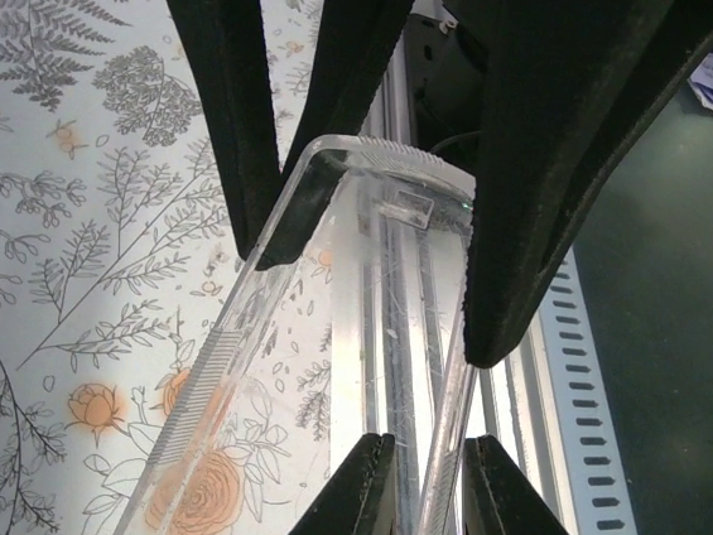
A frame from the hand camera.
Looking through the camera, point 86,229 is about 28cm away.
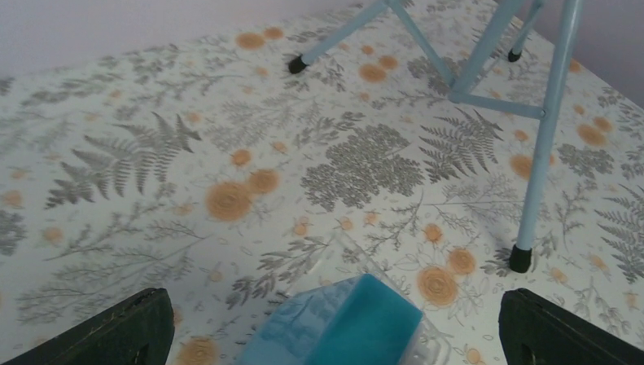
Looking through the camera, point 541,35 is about 68cm away.
